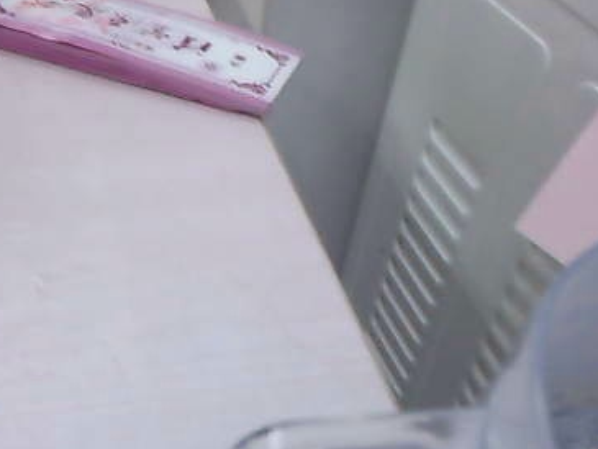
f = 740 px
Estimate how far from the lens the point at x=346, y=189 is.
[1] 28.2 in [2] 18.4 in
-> 2
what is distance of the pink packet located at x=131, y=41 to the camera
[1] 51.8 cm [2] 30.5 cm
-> 2
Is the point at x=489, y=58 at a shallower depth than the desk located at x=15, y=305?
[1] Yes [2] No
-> 2
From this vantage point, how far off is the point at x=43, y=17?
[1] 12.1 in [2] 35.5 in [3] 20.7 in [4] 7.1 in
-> 1
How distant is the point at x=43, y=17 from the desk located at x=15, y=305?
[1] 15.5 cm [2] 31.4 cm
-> 1
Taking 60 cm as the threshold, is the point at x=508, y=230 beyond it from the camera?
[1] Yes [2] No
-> 2
